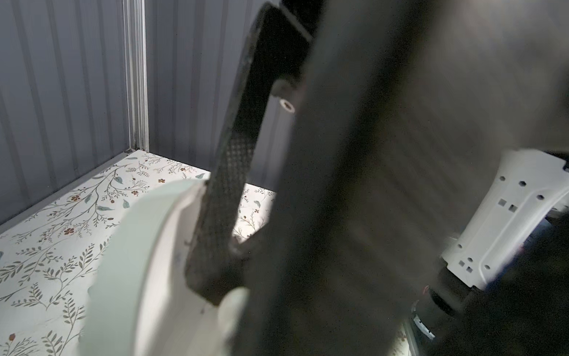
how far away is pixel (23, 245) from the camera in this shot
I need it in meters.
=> 0.383 m.
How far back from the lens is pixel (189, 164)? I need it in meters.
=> 0.755 m.
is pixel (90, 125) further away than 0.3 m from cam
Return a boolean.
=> True
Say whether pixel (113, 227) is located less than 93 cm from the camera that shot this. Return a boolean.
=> True
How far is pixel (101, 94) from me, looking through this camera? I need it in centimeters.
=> 55.5 cm.
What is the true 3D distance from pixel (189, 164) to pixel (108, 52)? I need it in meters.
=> 0.340 m.
